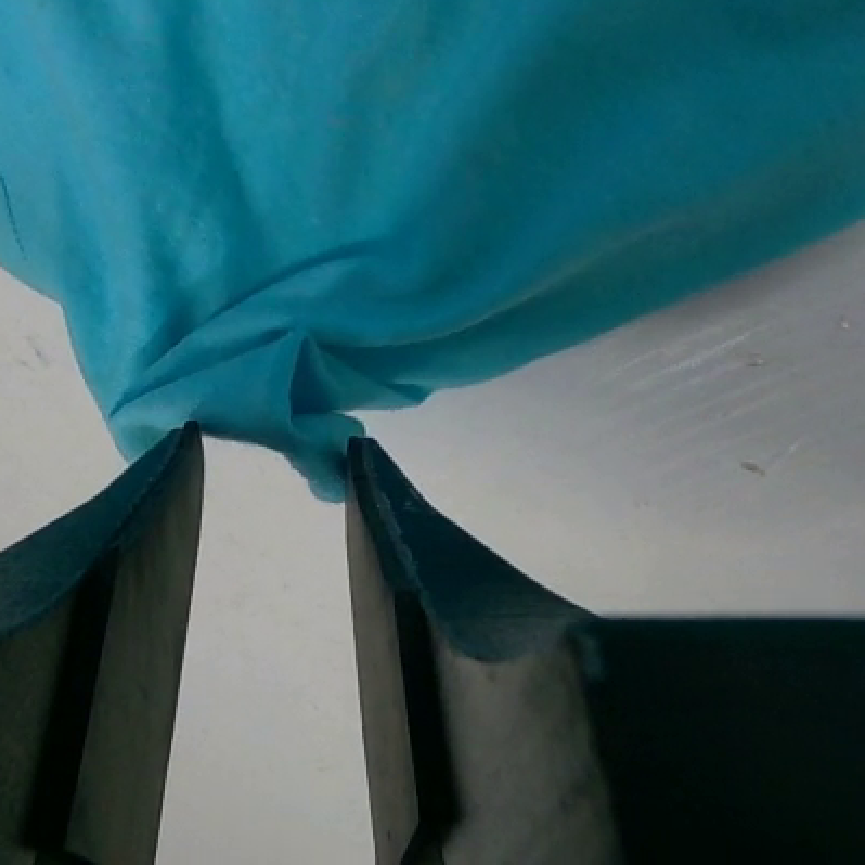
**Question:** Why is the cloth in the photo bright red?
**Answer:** The cloth isn't red; it is a teal blue.

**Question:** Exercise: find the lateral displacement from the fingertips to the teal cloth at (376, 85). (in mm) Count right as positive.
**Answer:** +17

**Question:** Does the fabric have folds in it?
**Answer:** Yes, it does.

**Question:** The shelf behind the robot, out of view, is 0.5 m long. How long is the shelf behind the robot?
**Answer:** The shelf behind the robot is 0.5 m long.

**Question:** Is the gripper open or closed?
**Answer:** It is open.

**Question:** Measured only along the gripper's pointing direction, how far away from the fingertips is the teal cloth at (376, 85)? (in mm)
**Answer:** 42

